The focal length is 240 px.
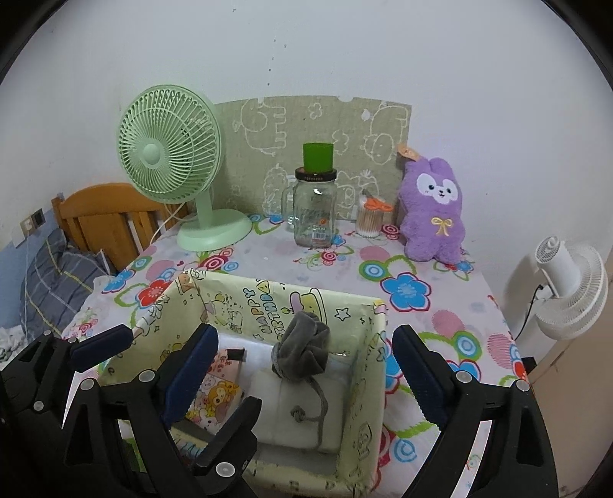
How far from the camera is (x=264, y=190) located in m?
0.549

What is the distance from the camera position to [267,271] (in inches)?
15.29

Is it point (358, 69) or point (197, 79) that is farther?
point (197, 79)

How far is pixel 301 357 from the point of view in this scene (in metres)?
0.169

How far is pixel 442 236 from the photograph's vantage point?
14.73 inches

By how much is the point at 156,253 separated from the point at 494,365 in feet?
2.071

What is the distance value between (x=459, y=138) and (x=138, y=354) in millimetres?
645

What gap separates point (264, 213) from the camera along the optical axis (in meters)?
0.580

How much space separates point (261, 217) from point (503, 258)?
70.2 cm

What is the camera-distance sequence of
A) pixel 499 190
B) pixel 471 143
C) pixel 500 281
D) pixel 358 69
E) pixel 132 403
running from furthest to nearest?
1. pixel 500 281
2. pixel 499 190
3. pixel 471 143
4. pixel 358 69
5. pixel 132 403

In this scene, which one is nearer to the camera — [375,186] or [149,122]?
[149,122]

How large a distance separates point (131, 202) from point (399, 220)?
0.780 m

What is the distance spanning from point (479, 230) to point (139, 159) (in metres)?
0.767

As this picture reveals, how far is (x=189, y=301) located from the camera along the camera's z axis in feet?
0.728

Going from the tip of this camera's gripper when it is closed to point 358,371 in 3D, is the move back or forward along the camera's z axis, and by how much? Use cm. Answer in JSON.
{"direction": "forward", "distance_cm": 4.5}

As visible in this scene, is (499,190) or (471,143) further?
(499,190)

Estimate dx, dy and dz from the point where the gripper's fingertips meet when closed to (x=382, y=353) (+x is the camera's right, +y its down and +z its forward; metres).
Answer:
(0.052, 0.025, 0.017)

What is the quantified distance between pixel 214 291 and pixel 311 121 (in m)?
0.408

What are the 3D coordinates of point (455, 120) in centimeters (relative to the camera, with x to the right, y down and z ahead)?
(32.9, -30.9, 36.7)

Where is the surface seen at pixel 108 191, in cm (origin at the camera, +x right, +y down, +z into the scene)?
(-67.2, -24.4, 57.2)

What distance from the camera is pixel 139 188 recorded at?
349mm

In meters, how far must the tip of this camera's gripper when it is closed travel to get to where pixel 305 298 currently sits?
0.073

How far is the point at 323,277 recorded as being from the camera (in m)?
0.375

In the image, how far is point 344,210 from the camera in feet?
1.776

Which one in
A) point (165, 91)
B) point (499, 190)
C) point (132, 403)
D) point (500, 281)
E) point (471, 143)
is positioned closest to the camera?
point (132, 403)

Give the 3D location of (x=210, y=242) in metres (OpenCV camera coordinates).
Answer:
(-0.185, -0.040, 0.441)

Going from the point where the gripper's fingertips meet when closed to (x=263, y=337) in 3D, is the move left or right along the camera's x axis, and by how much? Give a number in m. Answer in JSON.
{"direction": "left", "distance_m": 0.045}
